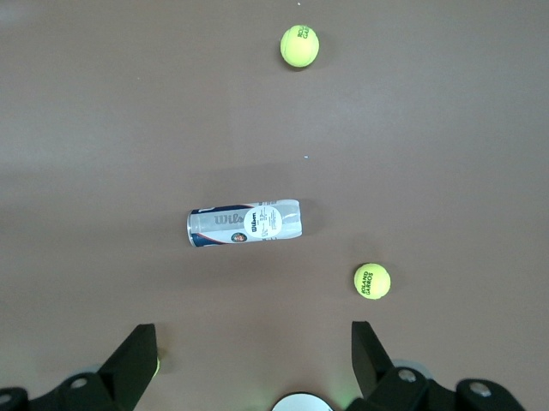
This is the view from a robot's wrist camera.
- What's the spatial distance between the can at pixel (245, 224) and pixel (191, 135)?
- 215 mm
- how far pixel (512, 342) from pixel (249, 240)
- 591 mm
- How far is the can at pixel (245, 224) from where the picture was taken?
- 613 mm
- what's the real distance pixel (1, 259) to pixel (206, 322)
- 479 mm
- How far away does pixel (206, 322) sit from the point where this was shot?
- 726 mm
